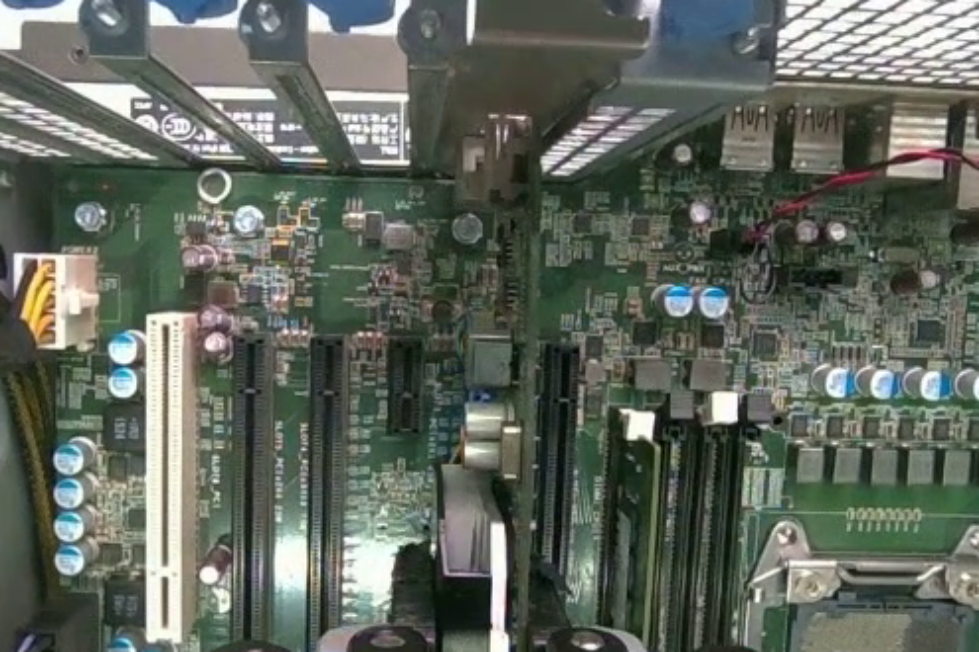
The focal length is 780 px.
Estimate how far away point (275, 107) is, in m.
0.13
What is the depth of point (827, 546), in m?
0.22
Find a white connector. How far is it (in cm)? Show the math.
Pixel: (167, 471)
Edge pixels: (172, 313), (172, 643)
Span in the image = 643 - 313 = 330 px
Actual span ≈ 8.6 cm
Depth = focal length · actual span / span in the image = 780 · 8.6 / 330 = 20.3 cm
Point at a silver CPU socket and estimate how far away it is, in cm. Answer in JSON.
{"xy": [883, 625], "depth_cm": 21.9}
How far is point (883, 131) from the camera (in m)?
0.18
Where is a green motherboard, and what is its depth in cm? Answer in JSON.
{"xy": [356, 281], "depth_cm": 20.9}
